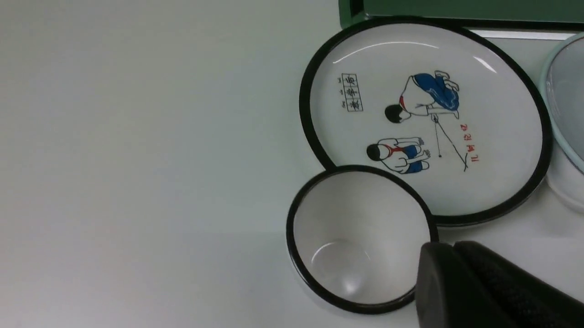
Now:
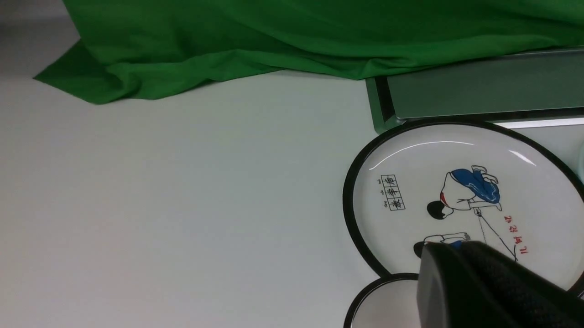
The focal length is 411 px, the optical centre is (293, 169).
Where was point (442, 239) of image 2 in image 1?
[396, 143]
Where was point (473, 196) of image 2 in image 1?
[433, 102]
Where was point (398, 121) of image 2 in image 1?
[366, 18]
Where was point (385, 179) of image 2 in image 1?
[345, 78]
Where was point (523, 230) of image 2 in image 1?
[477, 139]
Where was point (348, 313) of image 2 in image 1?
[294, 202]
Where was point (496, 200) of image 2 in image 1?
[454, 108]
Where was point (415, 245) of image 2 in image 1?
[368, 147]
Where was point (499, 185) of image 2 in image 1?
[460, 93]
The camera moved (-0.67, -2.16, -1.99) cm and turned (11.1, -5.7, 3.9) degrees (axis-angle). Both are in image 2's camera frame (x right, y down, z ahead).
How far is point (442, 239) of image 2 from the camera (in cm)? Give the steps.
In image 1: (396, 143)
Lens distortion: small
Corrected for the turn = (396, 143) rotated by (-11.1, 5.7, -3.9) degrees = (442, 215)
Shift in y = 215 − 239 = -24 px
Pixels from centre = 215 − 169 = 46 px
Depth = (focal length × move down − pixels from centre × move ahead) ÷ shift = (411 × (-2.16) − 46 × (-1.99)) ÷ (-24) = (-887.76 − (-91.54)) ÷ (-24) = -796.22 ÷ (-24) = 33.2 cm
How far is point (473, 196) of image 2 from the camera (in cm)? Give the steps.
In image 1: (433, 102)
Lens distortion: small
Corrected for the turn = (433, 102) rotated by (-11.1, 5.7, -3.9) degrees = (476, 170)
Shift in y = 170 − 196 = -26 px
Pixels from centre = 170 − 169 = 1 px
Depth = (focal length × move down − pixels from centre × move ahead) ÷ shift = (411 × (-2.16) − 1 × (-1.99)) ÷ (-26) = (-887.76 − (-1.99)) ÷ (-26) = -885.77 ÷ (-26) = 34.1 cm
